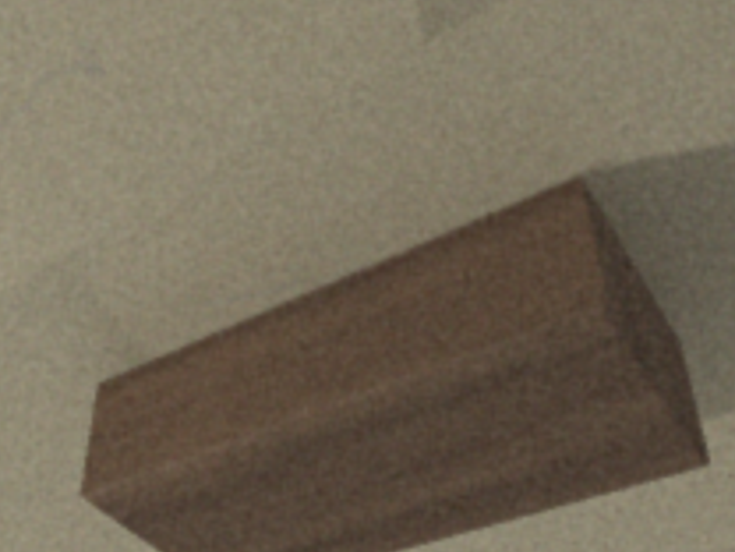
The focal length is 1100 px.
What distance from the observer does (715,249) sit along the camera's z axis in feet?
0.44

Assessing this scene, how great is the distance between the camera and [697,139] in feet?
0.40

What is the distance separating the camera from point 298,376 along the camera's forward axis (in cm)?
12.7

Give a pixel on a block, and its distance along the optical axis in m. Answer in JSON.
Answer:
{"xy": [401, 405], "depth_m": 0.121}

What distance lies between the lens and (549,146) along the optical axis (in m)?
0.12
